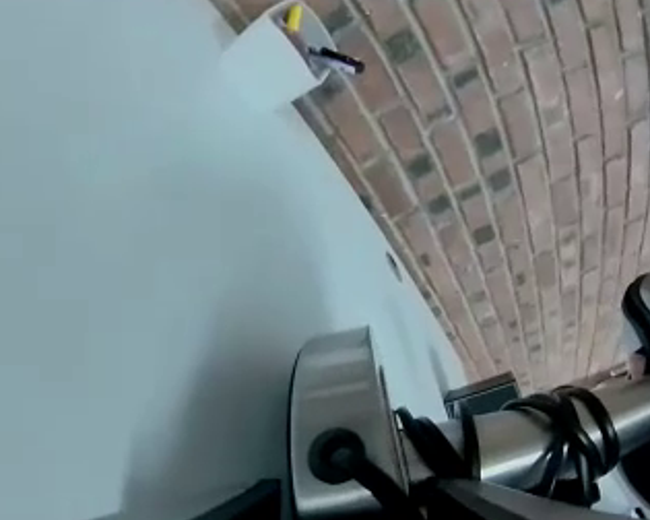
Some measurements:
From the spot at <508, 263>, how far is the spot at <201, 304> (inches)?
Approx. 25.7 in
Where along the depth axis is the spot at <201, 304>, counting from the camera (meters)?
Approx. 0.147 m
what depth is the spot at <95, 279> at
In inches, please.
Approx. 4.2 in
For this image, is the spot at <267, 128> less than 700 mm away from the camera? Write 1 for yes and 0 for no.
1
